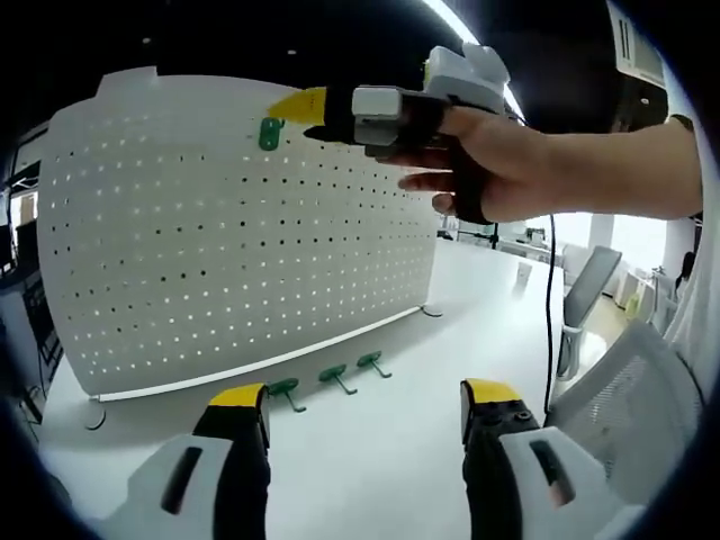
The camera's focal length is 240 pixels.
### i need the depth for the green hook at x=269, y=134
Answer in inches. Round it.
~9 in

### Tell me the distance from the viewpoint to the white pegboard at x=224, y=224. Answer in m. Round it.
~0.23 m

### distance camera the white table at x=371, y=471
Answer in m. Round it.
~0.17 m

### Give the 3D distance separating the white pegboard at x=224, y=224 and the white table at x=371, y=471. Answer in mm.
~304 mm

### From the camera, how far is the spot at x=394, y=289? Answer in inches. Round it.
~19 in

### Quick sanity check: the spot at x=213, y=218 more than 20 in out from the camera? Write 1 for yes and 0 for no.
0

